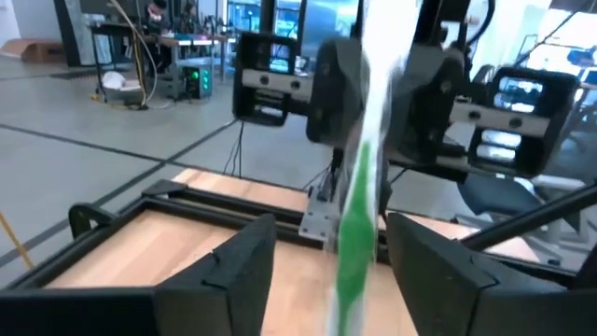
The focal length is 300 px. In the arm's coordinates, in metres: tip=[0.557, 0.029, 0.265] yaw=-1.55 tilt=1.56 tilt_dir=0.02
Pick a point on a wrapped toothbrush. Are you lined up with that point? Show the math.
Wrapped toothbrush: at (359, 200)
Where the gripper would land, going straight down: below the picture
Gap right in the picture ≈ 0.005 m
Gap up in the picture ≈ -0.019 m, after correcting for the viewing angle (in raw pixels, the point is above the landing spot)
Picture right, in the arm's axes = (cos(yaw), sin(yaw)) = (cos(-1.55), sin(-1.55)) = (0.021, -1.000)
Picture up, in the arm's axes = (-sin(yaw), cos(yaw)) = (1.000, 0.021)
Move = gap right × picture right + gap up × picture up = 0.005 × (0.021, -1.000) + (-0.019) × (1.000, 0.021) = (-0.019, -0.005) m
Target = tip + move = (0.557, 0.029) + (-0.019, -0.005) = (0.538, 0.024) m
Length of the move = √((-0.019)² + (-0.005)²) = 0.01965 m
Lined up (within 0.02 m)? 0.01965 < 0.02, so yes
